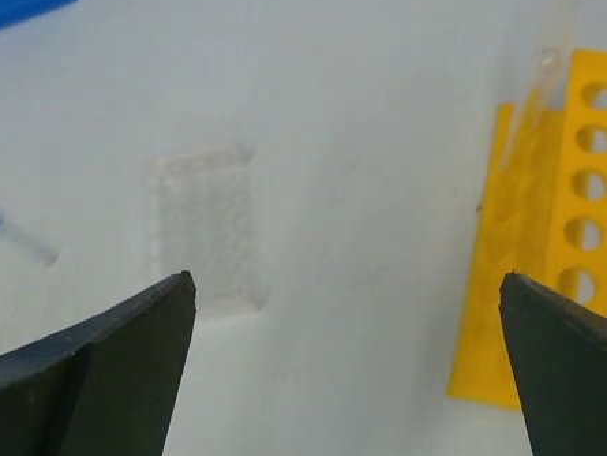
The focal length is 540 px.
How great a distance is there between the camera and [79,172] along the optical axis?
1.613 feet

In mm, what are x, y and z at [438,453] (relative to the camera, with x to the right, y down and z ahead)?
(91, 153, 354)

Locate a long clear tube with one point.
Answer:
[562, 8]

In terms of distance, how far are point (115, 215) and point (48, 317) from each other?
97mm

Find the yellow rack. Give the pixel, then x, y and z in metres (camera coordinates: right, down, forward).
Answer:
(549, 235), at (0.143, 0.004, 0.299)

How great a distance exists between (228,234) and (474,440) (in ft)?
0.791

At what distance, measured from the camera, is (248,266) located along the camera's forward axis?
42.8cm

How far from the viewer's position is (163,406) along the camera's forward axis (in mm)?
127

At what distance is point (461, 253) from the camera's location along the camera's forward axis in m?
0.397

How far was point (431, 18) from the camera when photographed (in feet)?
1.559

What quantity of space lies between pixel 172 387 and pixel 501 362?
27.8 centimetres

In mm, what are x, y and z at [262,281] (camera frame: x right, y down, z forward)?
(-31, 42, 421)

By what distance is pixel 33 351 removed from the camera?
0.095 m

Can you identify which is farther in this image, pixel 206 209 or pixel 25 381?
pixel 206 209

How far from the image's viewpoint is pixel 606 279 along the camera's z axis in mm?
286

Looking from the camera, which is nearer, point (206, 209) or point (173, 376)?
point (173, 376)

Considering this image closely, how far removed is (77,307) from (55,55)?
26.4cm

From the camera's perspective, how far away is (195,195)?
460 mm

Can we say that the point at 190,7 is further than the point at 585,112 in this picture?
Yes
